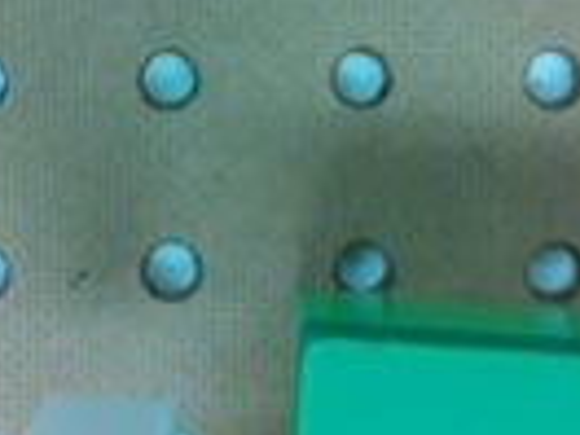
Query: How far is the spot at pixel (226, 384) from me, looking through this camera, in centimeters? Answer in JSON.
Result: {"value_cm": 18.0}
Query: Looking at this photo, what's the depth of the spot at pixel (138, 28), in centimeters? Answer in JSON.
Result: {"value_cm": 17.4}
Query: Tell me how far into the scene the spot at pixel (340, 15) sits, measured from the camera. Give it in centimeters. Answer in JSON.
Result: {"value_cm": 17.4}
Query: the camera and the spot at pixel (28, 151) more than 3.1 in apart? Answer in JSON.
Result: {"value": true}
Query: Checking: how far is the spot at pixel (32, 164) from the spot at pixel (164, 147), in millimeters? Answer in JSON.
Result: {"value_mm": 17}
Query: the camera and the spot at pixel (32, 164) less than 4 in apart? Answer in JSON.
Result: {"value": false}
